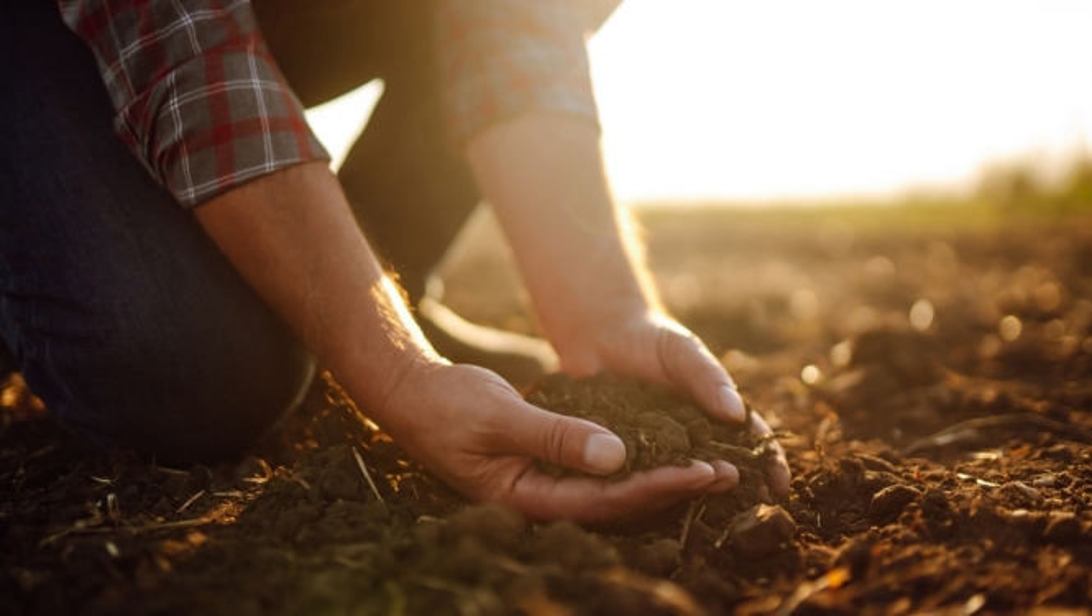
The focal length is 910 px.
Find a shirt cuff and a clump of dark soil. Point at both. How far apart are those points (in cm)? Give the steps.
Shirt cuff: at (219, 124), depth ≈ 46.4 cm
Clump of dark soil: at (651, 426), depth ≈ 45.9 cm
Gap in the image plane ≈ 26.7 cm
Depth gap = 46.4 - 45.9 = 0.5 cm
Total distance = √(gap in the image plane² + depth gap²) = √(26.7² + 0.5²) = 26.7 cm
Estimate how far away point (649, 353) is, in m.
0.538
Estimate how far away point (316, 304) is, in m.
0.467
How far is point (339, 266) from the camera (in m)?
0.464
